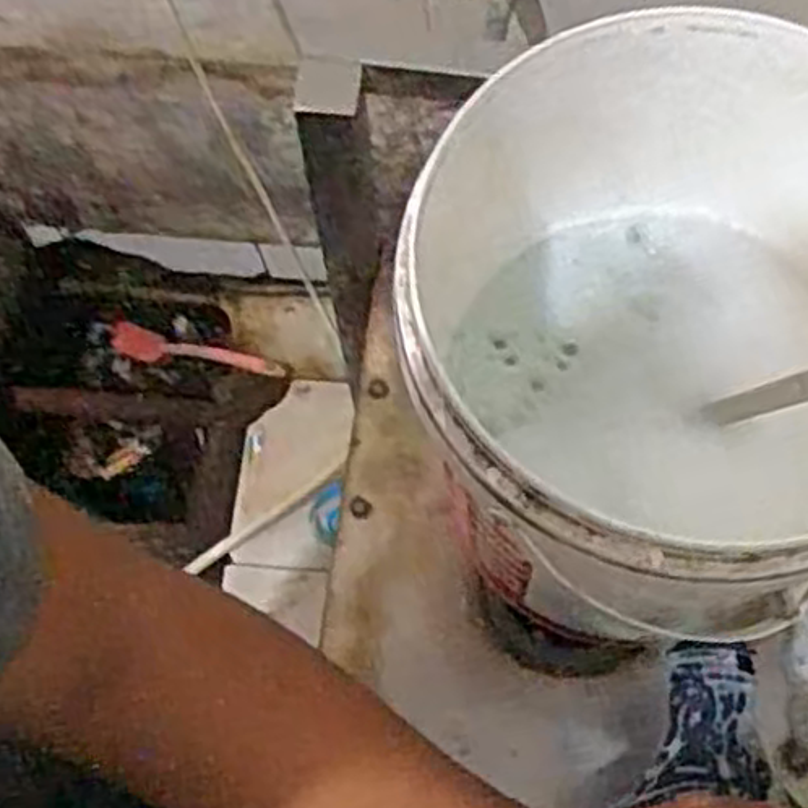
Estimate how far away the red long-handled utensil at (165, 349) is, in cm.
167.4
